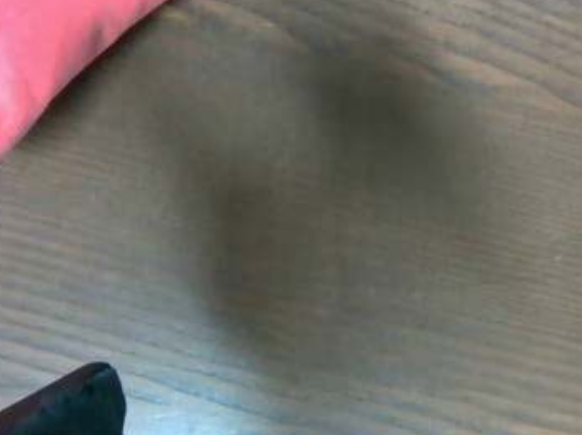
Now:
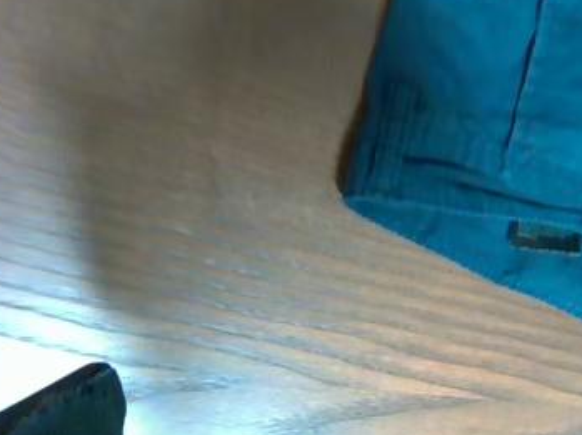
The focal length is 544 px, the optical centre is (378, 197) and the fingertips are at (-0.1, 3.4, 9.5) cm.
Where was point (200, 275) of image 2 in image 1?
[335, 350]
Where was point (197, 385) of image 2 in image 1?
out of view
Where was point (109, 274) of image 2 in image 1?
[267, 350]
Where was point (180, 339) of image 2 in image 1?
[322, 403]
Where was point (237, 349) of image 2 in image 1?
[367, 412]
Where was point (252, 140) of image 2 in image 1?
[372, 243]
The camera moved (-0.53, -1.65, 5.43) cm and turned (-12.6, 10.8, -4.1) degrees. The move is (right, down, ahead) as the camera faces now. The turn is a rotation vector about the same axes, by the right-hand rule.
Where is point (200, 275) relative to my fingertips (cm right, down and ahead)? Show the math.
Match in image 1: (335, 350)
Lens distortion: small
With the camera's turn undone = (335, 350) rotated by (12.6, -10.8, 4.1) degrees = (225, 222)
Parallax in y = 222 − 275 = -53 px
Pixels from centre = 222 − 197 = 25 px
Depth = (focal length × move down − pixels from centre × move ahead) ÷ parallax = (544 × (-1.65) − 25 × 5.43) ÷ (-53) = (-897.6 − 135.75) ÷ (-53) = -1033.35 ÷ (-53) = 19.5 cm
Right of the camera = (x − centre x) × depth ÷ focal length = (200 − 378) × 19.5 ÷ 544 = -6.4 cm
Down from the camera = (y − centre y) × depth ÷ focal length = (275 − 197) × 19.5 ÷ 544 = 2.8 cm
Offset = (right, down, depth) − fingertips = (-6.4, 2.8, 19.5) − (-0.1, 3.4, 9.5) = (-6.3, -0.6, 10.0) cm
Would the fingertips close on that exact spot? no
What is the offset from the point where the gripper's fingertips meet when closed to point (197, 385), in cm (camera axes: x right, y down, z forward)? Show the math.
Match in image 1: out of view, so can't triangulate
Depth ≈ 19.7 cm
Right of the camera = (x − centre x) × depth ÷ focal length = (197 − 378) × 19.7 ÷ 544 = -6.6 cm
Down from the camera = (y − centre y) × depth ÷ focal length = (385 − 197) × 19.7 ÷ 544 = 6.8 cm
Offset = (right, down, depth) − fingertips = (-6.6, 6.8, 19.7) − (-0.1, 3.4, 9.5) = (-6.5, 3.4, 10.2) cm
Would the fingertips close on that exact spot? no
